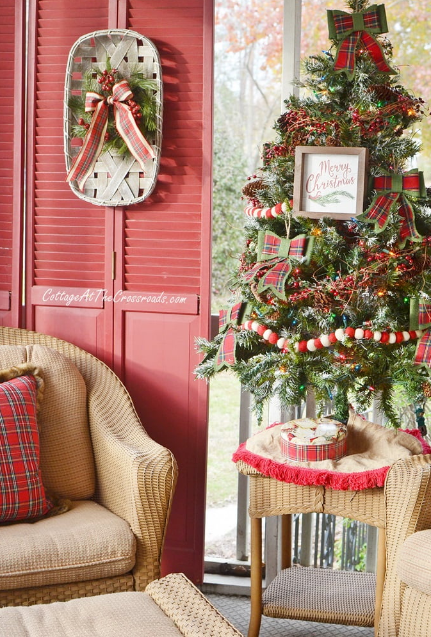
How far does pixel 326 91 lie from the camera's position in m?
2.10

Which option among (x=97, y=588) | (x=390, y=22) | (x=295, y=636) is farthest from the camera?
(x=390, y=22)

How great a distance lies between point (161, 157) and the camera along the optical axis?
2.57 metres

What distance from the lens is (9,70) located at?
2660mm

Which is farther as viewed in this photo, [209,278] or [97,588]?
[209,278]

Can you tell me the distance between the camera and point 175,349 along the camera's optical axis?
261 centimetres

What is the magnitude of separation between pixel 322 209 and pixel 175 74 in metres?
0.82

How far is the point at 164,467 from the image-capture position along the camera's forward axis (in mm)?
2074

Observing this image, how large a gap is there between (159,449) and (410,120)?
3.91 feet

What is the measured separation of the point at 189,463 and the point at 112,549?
2.24 feet

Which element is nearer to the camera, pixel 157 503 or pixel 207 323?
pixel 157 503

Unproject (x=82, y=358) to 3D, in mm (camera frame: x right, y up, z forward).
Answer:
(-457, -137, 2542)

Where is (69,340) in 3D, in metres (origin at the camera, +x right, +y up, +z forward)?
(-0.53, -0.08, 2.71)

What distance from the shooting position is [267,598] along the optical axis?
2262 millimetres

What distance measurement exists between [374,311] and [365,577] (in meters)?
0.97

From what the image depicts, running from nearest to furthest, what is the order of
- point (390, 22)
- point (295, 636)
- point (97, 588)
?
point (97, 588)
point (295, 636)
point (390, 22)

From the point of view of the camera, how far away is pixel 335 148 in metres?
2.03

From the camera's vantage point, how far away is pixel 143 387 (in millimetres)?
2660

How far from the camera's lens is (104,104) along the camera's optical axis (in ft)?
8.26

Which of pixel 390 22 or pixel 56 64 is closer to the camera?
pixel 56 64

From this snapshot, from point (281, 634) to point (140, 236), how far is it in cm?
142

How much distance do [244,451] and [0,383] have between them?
78cm

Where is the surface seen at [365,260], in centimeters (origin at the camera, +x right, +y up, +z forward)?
(41, 16, 201)
